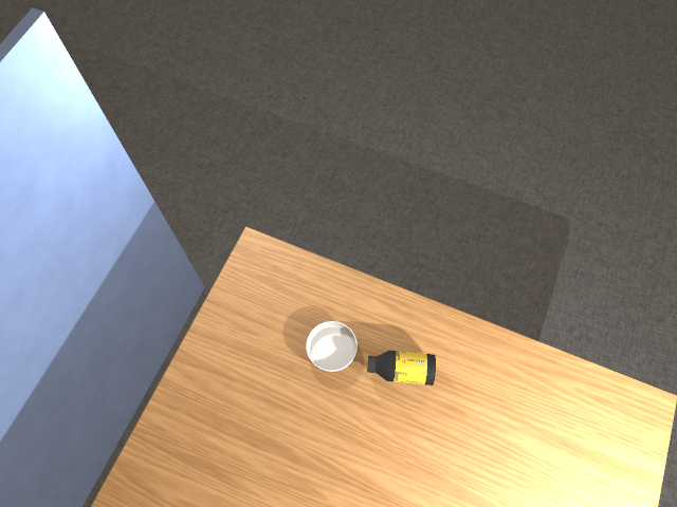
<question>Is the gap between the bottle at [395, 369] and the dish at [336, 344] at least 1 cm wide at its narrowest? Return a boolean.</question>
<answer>True</answer>
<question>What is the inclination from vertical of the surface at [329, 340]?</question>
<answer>90°</answer>
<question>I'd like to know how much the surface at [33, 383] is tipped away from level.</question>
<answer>90°</answer>
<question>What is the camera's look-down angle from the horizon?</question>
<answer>66°</answer>
